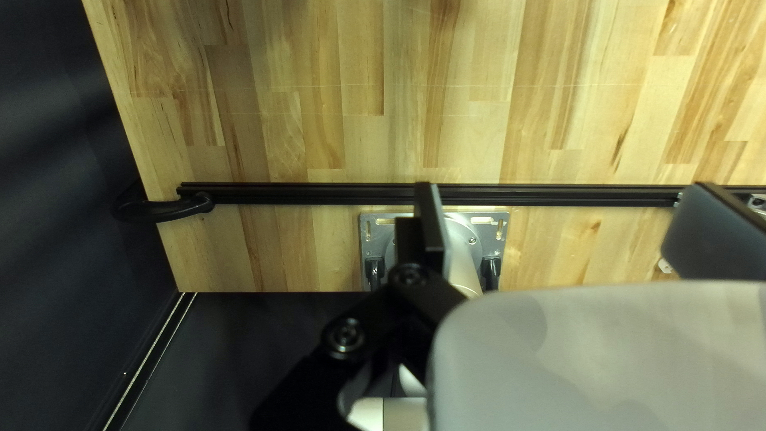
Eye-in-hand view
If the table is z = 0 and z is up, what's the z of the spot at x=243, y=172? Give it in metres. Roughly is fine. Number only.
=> 0.00
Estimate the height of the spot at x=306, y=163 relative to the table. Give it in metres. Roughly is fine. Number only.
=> 0.00
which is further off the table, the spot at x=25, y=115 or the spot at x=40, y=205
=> spot at x=40, y=205
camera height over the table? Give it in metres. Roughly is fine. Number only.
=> 0.45
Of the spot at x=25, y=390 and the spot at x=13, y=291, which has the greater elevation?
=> spot at x=25, y=390
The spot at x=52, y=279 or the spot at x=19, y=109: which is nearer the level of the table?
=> spot at x=19, y=109
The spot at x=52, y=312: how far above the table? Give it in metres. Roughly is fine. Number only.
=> 0.08
